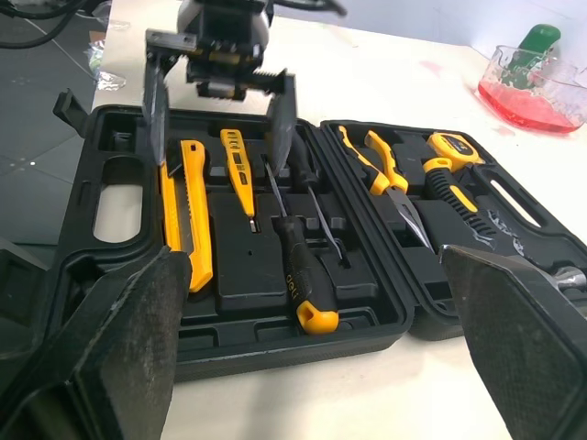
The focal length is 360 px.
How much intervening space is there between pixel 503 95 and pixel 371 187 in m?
0.432

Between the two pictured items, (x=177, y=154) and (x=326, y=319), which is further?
(x=177, y=154)

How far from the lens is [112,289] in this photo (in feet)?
0.223

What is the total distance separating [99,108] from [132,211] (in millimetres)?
97

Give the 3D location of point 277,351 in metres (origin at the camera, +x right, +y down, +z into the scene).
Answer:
(-0.007, 0.066, 0.177)

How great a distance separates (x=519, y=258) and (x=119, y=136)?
32.8cm

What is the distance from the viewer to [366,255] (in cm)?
23.8

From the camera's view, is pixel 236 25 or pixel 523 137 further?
pixel 523 137

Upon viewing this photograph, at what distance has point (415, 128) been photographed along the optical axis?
0.388 m

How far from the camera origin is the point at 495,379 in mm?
75

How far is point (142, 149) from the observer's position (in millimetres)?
267

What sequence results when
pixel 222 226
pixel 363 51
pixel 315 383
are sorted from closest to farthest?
1. pixel 315 383
2. pixel 222 226
3. pixel 363 51

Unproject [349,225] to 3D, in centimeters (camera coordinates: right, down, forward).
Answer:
(4.1, 0.5, 25.8)

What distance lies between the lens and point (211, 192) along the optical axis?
26.9cm

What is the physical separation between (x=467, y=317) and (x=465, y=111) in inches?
21.45

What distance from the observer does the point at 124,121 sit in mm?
293

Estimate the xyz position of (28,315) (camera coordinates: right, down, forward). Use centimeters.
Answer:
(-11.6, 4.3, 15.8)

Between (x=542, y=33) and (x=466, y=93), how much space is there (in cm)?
21.6

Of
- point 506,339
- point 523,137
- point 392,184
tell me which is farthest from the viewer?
point 523,137

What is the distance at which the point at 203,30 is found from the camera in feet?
0.702

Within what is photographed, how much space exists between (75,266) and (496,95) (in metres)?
0.643

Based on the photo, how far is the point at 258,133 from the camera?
32.9cm

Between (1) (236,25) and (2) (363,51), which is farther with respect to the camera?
(2) (363,51)
